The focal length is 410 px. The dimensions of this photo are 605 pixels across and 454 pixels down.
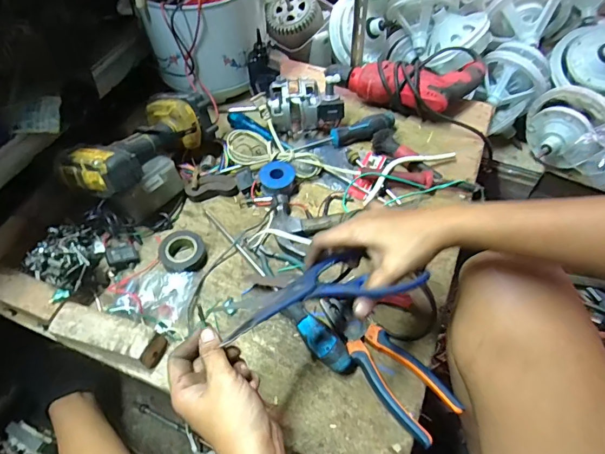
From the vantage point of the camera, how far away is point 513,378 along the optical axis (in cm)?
39.9

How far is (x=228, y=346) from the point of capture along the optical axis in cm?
37.2

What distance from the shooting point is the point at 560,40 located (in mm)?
838

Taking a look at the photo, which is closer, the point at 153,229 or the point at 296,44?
the point at 153,229

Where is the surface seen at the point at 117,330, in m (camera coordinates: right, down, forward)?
(-0.211, 0.118, 0.474)

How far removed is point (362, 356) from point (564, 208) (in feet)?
0.848

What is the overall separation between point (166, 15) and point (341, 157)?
1.104 feet

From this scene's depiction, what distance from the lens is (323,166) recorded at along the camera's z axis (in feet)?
2.075

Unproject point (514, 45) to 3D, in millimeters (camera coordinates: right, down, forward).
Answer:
(420, -360, 821)

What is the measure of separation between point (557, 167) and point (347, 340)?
636 millimetres

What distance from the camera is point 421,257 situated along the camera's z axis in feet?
1.209

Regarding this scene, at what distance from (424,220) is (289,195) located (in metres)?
0.282

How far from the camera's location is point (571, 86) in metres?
0.774

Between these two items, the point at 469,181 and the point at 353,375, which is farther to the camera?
the point at 469,181

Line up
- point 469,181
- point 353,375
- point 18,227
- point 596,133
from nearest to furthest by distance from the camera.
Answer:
point 353,375, point 18,227, point 469,181, point 596,133

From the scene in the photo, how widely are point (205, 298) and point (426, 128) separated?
0.459 m

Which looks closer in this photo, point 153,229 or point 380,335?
point 380,335

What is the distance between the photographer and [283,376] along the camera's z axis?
47.4 centimetres

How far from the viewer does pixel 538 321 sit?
381 millimetres

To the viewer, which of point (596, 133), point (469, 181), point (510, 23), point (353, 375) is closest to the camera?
point (353, 375)

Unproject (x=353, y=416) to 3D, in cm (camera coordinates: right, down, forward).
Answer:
(5.6, 20.6, 45.1)

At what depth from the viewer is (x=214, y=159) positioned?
2.178 feet

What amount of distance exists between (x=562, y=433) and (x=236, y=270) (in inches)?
15.61
